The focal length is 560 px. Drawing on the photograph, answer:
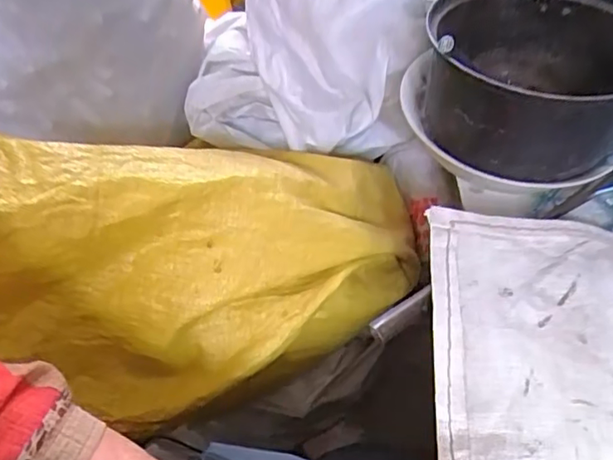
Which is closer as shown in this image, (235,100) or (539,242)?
(539,242)

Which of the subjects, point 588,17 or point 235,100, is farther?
point 235,100

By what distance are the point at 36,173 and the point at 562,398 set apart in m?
0.38

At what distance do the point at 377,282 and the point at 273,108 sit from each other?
19.4cm

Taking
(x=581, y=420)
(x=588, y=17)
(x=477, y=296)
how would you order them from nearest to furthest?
(x=581, y=420) → (x=477, y=296) → (x=588, y=17)

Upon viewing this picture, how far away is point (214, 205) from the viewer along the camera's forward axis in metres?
0.43

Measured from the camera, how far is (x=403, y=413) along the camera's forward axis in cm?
61.3

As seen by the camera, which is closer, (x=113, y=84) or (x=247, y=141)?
(x=113, y=84)

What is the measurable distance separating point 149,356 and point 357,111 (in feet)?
0.96

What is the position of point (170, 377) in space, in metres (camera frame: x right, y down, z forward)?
(-0.113, 0.122, 0.465)

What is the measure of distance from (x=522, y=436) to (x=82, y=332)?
0.33m

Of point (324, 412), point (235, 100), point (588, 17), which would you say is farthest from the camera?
point (324, 412)

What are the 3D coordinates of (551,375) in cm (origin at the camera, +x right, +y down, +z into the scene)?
(16.1, 9.6, 37.2)

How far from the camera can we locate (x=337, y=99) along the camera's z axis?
0.54 meters

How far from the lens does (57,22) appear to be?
42.0cm

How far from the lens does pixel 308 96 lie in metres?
0.52

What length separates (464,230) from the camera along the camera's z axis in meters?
0.43

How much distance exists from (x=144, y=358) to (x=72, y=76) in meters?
0.23

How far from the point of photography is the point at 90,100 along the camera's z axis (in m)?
0.47

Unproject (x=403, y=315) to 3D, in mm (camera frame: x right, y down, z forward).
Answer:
(71, 63, 416)

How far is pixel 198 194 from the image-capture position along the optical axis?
0.42 metres

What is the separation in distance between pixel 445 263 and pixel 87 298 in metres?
0.27

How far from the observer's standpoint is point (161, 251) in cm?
42.7
